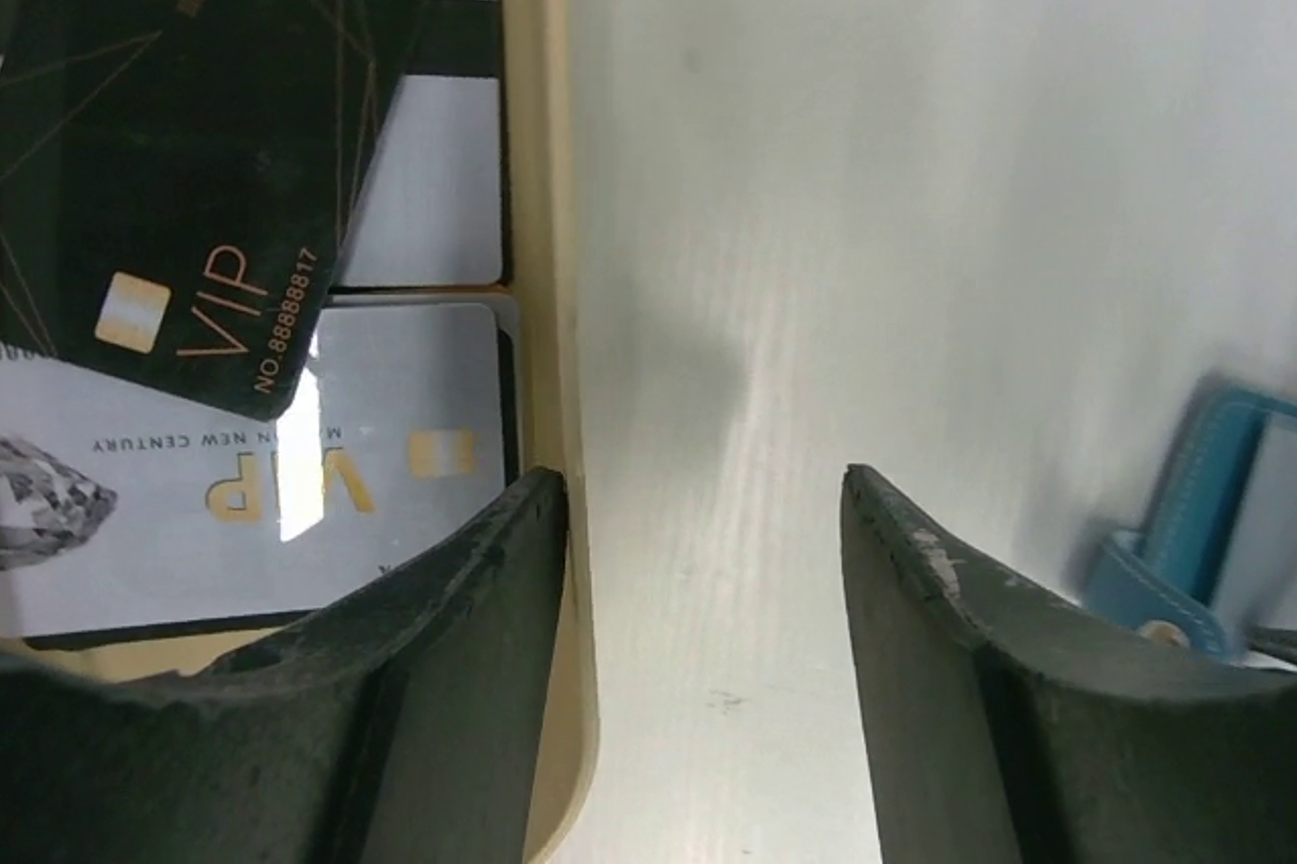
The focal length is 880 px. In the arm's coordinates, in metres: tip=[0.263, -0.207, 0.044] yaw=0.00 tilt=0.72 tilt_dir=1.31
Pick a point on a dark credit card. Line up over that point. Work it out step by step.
Dark credit card: pixel (222, 1)
Going straight down, the gripper lands at: (666, 437)
Offset right in the picture ≈ -0.074 m
Offset up in the picture ≈ 0.082 m
Picture right, in the arm's axes = (cos(yaw), sin(yaw)) = (cos(0.00), sin(0.00)) = (1.000, 0.000)
Picture up, in the arm's axes = (-sin(yaw), cos(yaw)) = (0.000, 1.000)
Move = offset right · picture right + offset up · picture up = -0.074 · (1.000, 0.000) + 0.082 · (0.000, 1.000) = (-0.074, 0.082) m
Goal = tip + move = (0.263, -0.207) + (-0.074, 0.082) = (0.189, -0.125) m
Distance to move = √((-0.074)² + 0.082²) = 0.110 m
Lined up already (within 0.02 m)? 0.110 ≥ 0.02, so no
